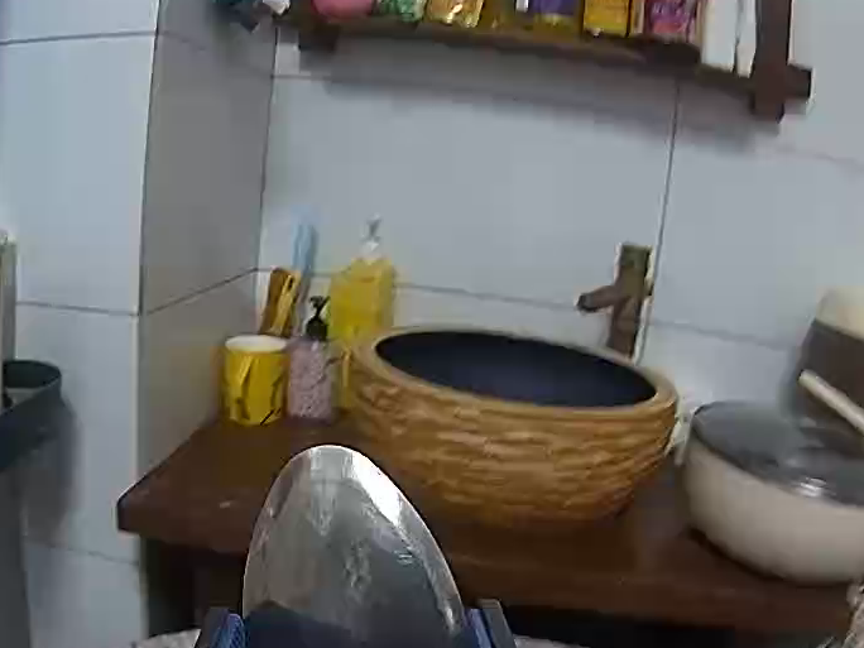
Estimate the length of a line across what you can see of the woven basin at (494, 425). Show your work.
Real span ≈ 33.3 cm
Edges: (351, 403), (663, 455)
Span in pixels = √((663 - 351)² + (455 - 403)²) = 316 px
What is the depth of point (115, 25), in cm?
68.7
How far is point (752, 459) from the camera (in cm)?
69.1
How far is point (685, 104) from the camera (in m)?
0.962
